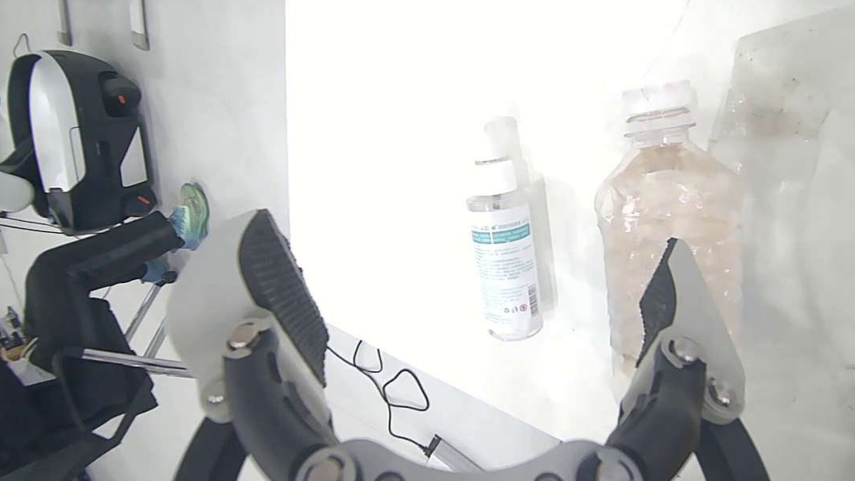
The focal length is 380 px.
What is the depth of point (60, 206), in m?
1.32
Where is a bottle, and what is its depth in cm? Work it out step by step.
Position in the image: (668, 189)
Opposite edges: (601, 234), (740, 218)
Span in pixels = sqrt((740 - 601)**2 + (234 - 218)**2) = 140 px
Actual span ~ 6.5 cm
Depth = focal length * actual span / span in pixels = 380 * 6.5 / 140 = 17.6 cm
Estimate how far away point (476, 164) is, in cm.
23.1
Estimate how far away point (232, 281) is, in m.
0.10
